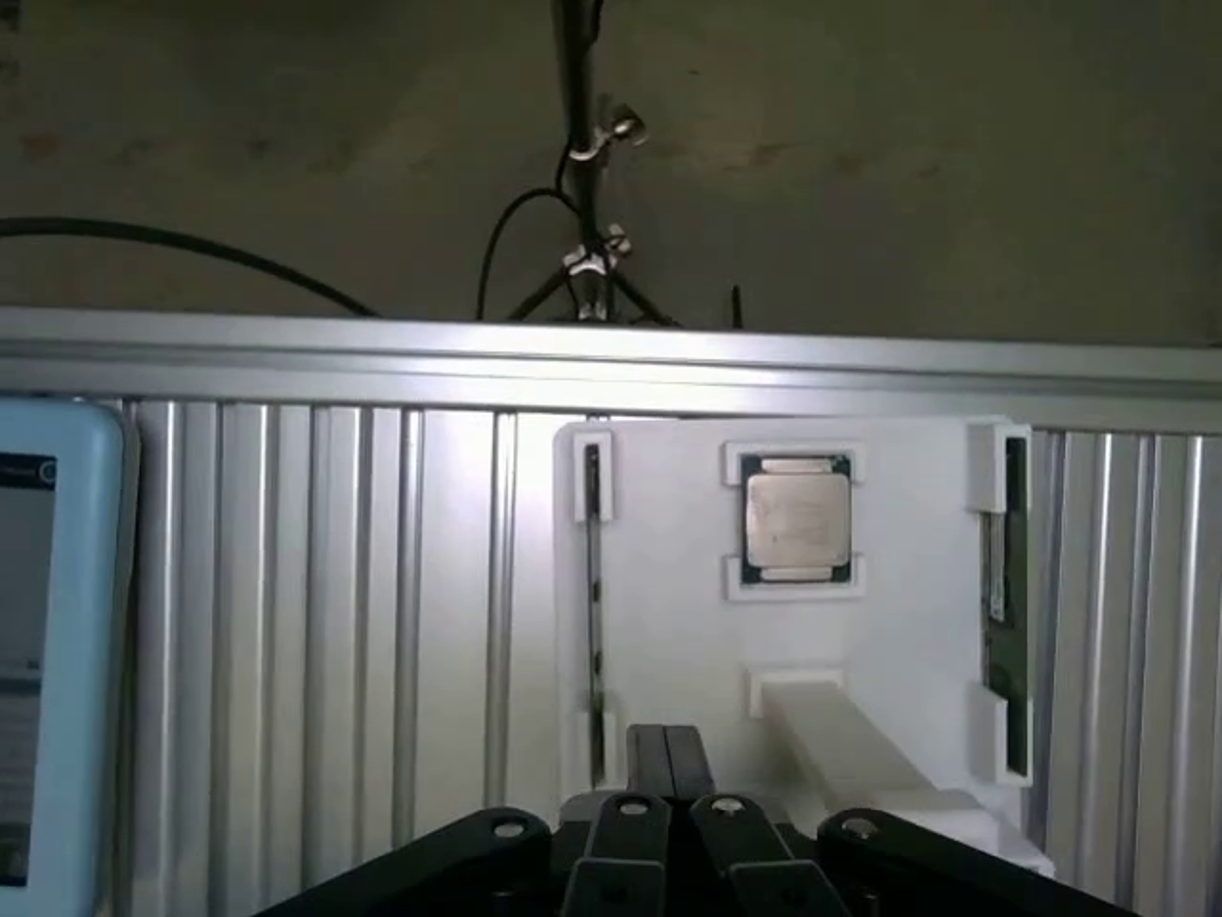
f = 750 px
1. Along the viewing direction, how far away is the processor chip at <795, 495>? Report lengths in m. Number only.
0.303
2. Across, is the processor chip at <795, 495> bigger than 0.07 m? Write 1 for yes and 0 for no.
0
